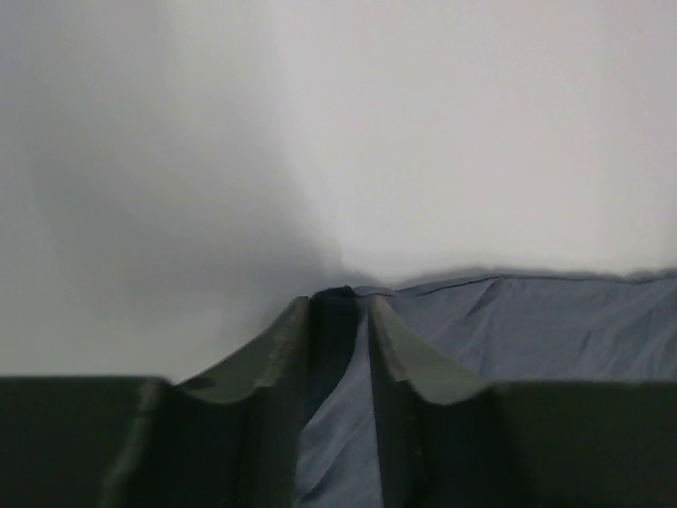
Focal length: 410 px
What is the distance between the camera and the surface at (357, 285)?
6.6 inches
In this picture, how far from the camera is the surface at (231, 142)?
5.3 inches
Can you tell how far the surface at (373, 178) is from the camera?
6.5 inches
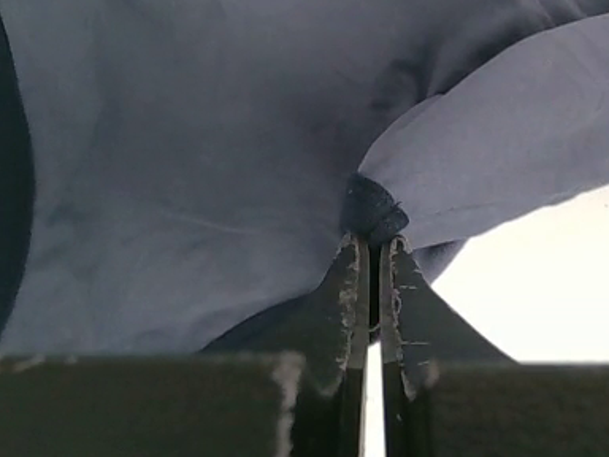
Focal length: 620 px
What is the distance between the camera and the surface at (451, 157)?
7.9 inches
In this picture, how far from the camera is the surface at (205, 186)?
10.8 inches
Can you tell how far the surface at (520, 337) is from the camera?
13.0 inches
